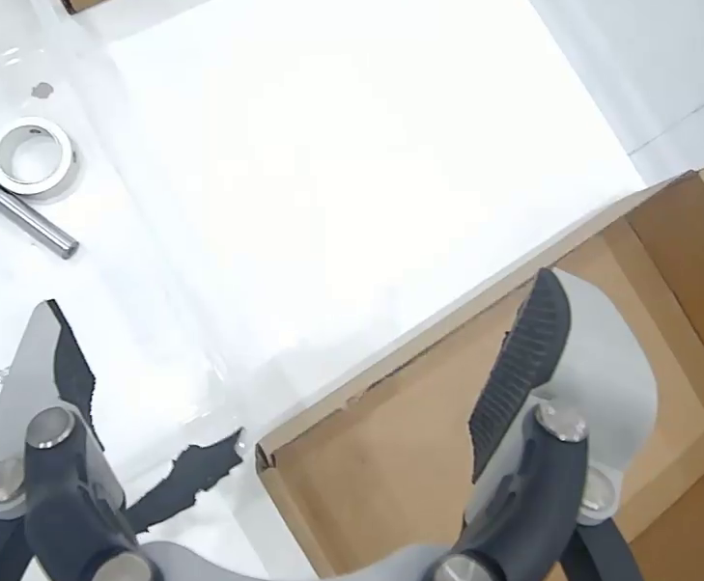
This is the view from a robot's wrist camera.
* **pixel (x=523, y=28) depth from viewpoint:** 36.6 centimeters.
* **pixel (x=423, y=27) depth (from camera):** 34.7 centimeters.
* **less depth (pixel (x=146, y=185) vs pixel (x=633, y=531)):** Pixel (x=146, y=185).
